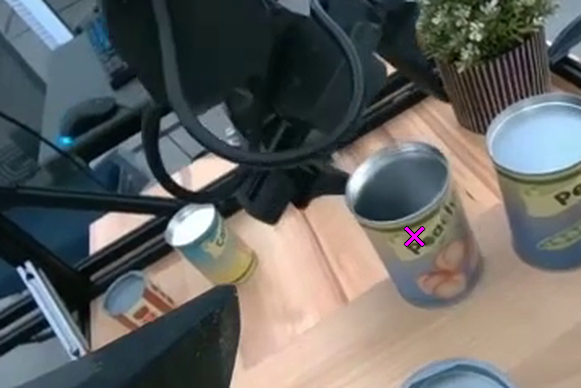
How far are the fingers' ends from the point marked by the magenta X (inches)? 8.5 in
